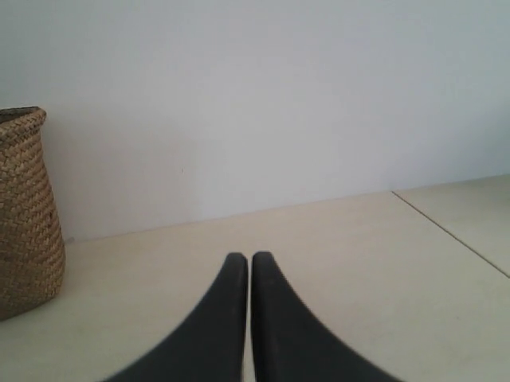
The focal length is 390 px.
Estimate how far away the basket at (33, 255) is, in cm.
52.6
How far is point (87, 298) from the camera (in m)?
0.526
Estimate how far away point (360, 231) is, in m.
0.623
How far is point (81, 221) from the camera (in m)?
0.667
